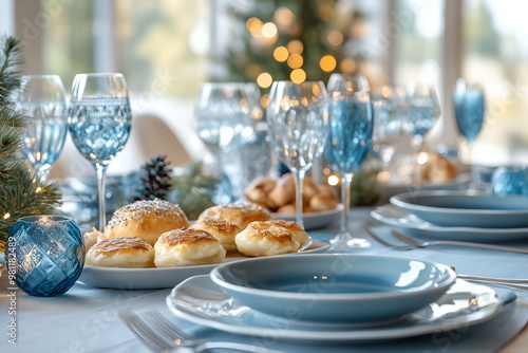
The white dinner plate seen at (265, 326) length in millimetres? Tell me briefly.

Roughly 273 millimetres at its longest.

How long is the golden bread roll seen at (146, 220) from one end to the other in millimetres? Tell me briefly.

Approximately 84 millimetres.

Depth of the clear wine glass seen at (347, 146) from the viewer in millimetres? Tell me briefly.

Somewhere near 1378 millimetres.

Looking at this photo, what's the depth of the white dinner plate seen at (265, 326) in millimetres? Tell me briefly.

929 millimetres or so.

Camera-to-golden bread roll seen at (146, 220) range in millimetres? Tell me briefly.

1180 millimetres or so.

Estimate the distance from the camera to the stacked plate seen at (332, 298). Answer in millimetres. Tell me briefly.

I'd say 889 millimetres.

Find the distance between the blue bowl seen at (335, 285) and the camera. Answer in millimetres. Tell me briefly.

It's roughly 1009 millimetres from the lens.

